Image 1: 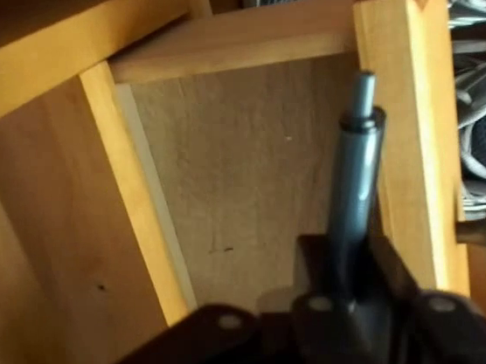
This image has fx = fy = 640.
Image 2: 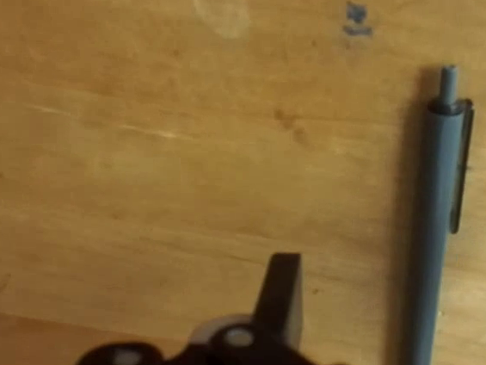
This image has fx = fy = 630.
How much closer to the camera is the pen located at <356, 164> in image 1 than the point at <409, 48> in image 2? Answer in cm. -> 2.4 cm
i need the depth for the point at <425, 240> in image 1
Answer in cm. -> around 22.1 cm
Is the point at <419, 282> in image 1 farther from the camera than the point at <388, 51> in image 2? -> yes
